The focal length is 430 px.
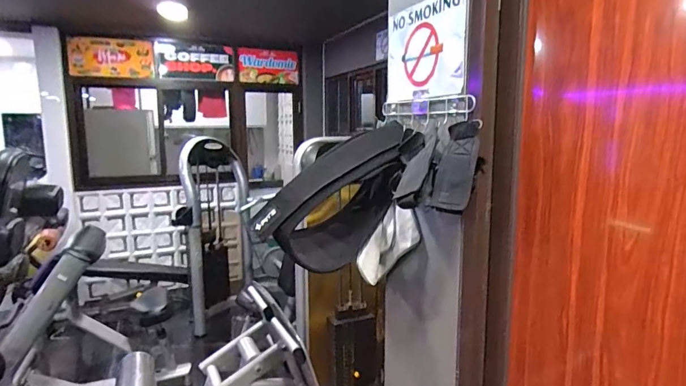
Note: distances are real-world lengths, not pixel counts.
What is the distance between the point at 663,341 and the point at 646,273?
9.1cm

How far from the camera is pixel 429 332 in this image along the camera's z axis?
100.8 centimetres

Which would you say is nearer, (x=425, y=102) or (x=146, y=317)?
(x=425, y=102)

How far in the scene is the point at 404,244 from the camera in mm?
1022

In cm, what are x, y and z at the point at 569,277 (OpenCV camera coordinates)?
(37.7, 14.0, 71.5)

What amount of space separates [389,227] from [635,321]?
566mm

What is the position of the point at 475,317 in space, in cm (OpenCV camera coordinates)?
(27.3, 25.7, 88.6)

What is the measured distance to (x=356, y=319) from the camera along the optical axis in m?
2.264

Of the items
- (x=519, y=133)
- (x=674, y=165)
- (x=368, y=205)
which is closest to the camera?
(x=674, y=165)

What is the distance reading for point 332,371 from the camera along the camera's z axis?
2273 mm

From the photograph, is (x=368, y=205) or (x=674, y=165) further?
(x=368, y=205)

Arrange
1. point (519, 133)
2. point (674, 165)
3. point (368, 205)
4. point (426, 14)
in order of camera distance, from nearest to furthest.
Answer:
point (674, 165) < point (519, 133) < point (426, 14) < point (368, 205)

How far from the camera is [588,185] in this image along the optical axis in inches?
26.26

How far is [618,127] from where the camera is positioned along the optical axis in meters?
0.622

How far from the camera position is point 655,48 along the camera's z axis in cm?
57.1

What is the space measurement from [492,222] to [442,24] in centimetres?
41.4

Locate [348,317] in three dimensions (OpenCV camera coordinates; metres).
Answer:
(0.032, 0.666, 2.289)

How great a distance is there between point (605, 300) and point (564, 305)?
0.263 feet

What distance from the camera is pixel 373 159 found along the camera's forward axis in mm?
941

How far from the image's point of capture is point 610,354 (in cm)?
65.1

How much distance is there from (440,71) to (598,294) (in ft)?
1.666

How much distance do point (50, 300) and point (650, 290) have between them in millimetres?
2225

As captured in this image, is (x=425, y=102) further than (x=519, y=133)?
Yes
